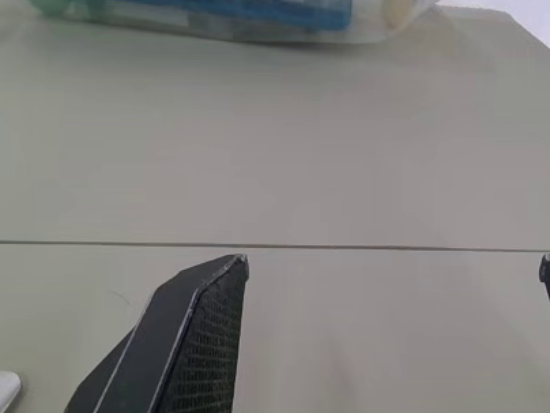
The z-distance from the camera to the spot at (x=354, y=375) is 158 mm.
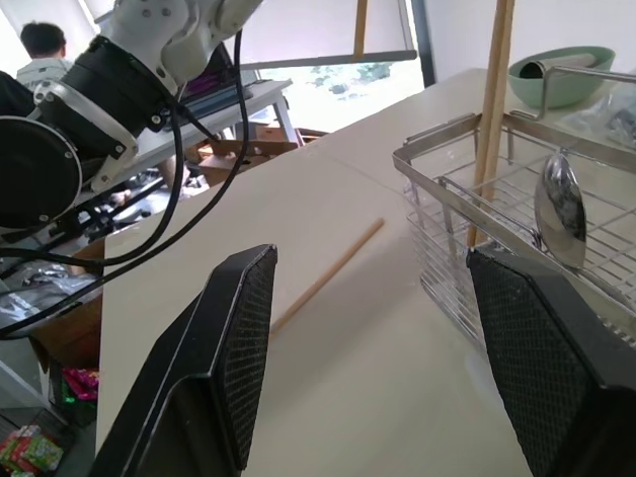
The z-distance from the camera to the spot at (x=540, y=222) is 171 mm.
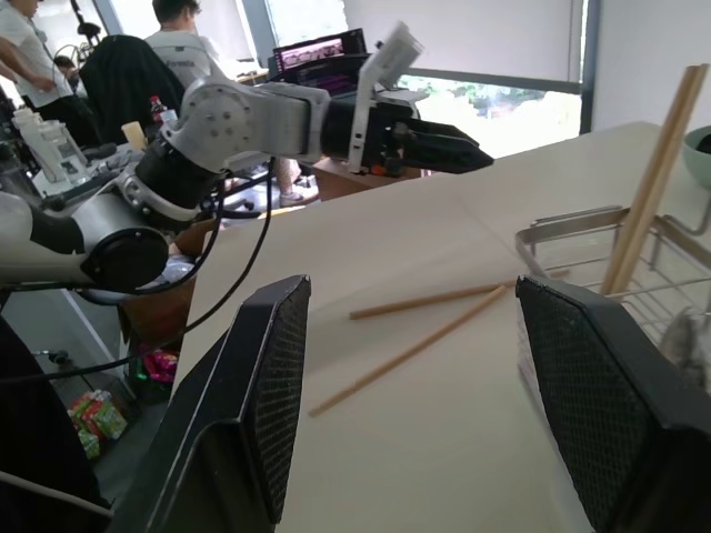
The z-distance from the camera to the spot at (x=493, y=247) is 531 mm.
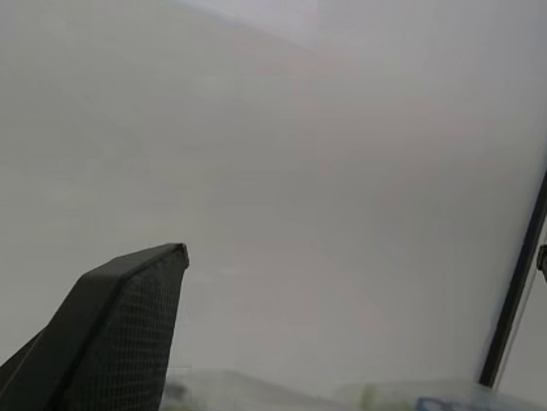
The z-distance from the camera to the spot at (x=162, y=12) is 516 mm.
